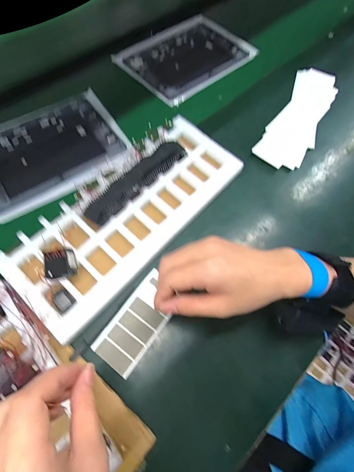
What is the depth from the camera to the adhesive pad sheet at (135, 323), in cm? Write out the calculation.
Edge pixels: (158, 272), (94, 352)
True span parallel to the image plane: about 13.5 cm
Span in pixels = sqrt((158 - 94)^2 + (352 - 272)^2) = 102 px
Focal length: about 250 px
Distance from the camera = focal length * true span / span in pixels = 250 * 13.5 / 102 = 33.1 cm
